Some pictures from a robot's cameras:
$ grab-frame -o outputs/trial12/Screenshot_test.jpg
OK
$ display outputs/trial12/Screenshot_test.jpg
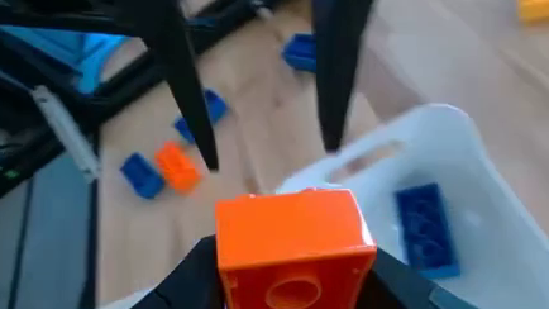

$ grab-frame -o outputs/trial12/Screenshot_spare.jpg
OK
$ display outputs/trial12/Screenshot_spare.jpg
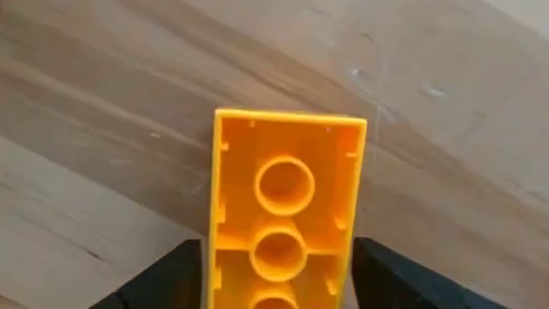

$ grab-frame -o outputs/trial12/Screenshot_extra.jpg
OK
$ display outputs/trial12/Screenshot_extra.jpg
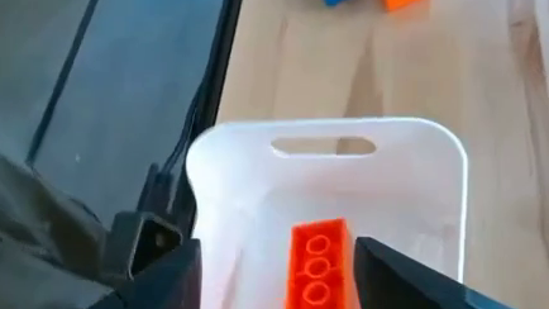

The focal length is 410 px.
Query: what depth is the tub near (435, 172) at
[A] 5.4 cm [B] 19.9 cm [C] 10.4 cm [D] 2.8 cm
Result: [B] 19.9 cm
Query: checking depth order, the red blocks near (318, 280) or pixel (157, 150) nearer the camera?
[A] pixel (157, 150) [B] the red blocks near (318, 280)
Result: [B] the red blocks near (318, 280)
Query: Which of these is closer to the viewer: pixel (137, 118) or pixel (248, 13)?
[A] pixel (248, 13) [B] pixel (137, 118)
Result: [A] pixel (248, 13)
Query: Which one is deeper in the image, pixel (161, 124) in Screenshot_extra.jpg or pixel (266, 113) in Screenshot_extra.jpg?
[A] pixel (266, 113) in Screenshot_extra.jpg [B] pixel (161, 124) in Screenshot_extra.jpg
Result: [B] pixel (161, 124) in Screenshot_extra.jpg
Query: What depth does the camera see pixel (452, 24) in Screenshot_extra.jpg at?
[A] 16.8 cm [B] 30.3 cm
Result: [B] 30.3 cm
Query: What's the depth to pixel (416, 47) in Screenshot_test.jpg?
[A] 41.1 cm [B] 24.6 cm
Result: [A] 41.1 cm
